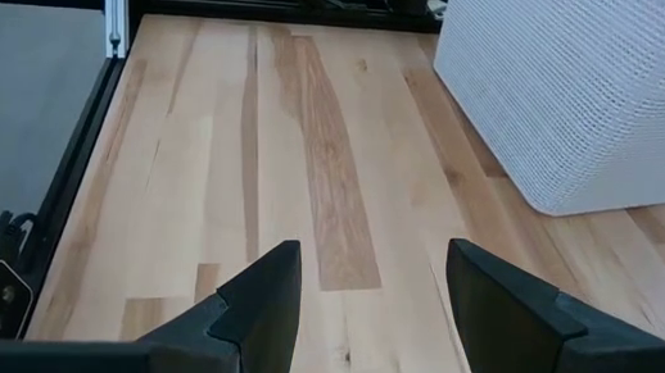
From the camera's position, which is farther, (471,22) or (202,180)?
(471,22)

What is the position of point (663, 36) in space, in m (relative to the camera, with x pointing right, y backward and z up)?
(0.199, -0.249, 0.091)

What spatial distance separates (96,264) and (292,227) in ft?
0.469

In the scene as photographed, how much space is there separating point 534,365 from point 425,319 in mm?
246

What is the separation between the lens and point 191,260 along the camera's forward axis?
1.003ft

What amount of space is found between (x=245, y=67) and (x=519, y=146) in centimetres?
31.0

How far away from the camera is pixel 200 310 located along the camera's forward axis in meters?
0.069

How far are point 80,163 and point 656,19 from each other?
434mm

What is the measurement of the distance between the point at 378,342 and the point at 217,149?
22.4cm

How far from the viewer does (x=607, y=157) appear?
316 millimetres

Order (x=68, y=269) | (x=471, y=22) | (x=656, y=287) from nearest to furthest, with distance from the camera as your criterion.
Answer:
(x=68, y=269) < (x=656, y=287) < (x=471, y=22)

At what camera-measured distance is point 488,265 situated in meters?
0.086

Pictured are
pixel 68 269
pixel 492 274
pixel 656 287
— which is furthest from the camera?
pixel 656 287

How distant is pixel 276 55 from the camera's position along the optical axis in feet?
1.686

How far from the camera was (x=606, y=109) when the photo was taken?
0.968 ft

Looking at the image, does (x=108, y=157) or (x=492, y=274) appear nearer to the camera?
(x=492, y=274)

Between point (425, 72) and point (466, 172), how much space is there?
17.7cm

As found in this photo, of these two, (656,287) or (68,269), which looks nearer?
(68,269)

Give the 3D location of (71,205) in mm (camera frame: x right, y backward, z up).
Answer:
(-205, -326, -15)

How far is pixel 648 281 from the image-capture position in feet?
1.149

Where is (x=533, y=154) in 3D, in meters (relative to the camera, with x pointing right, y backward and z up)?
(0.180, -0.374, 0.029)

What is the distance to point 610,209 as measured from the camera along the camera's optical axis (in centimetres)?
40.4

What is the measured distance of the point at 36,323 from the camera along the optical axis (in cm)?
26.0
